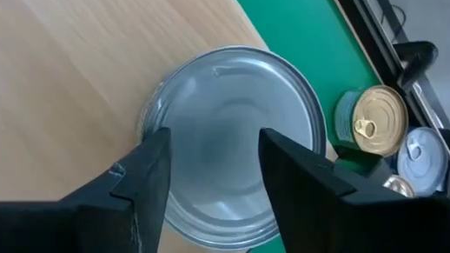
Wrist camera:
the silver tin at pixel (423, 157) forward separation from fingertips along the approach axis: 222 mm.
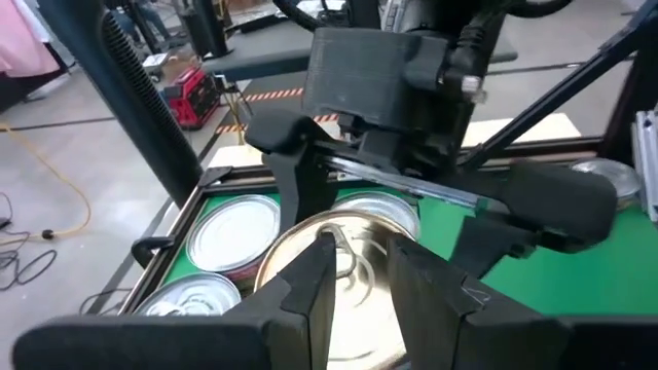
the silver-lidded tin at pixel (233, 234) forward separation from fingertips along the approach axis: 154 mm.
